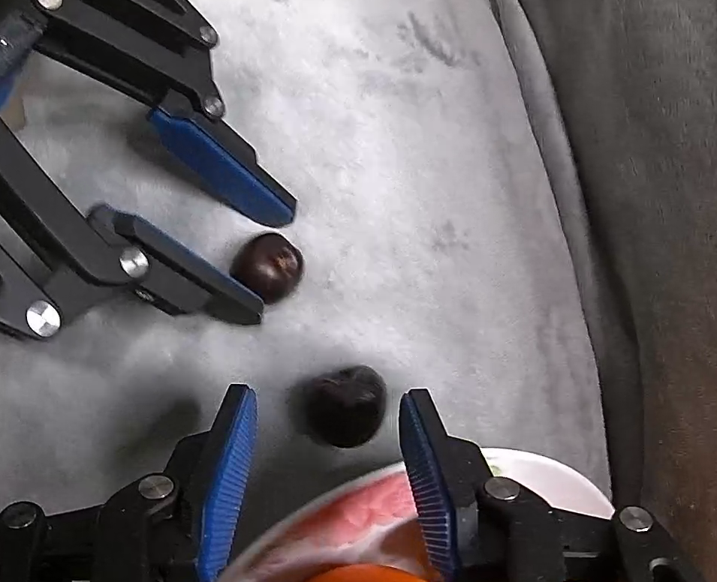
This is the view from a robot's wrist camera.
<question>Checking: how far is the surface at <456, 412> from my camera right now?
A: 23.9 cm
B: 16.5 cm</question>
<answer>B</answer>
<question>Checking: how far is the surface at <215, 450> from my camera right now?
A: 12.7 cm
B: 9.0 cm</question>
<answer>B</answer>
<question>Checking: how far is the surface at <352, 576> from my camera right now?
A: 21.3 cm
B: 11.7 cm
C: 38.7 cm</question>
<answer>B</answer>
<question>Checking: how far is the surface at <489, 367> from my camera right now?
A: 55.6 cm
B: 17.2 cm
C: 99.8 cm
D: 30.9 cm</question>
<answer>B</answer>
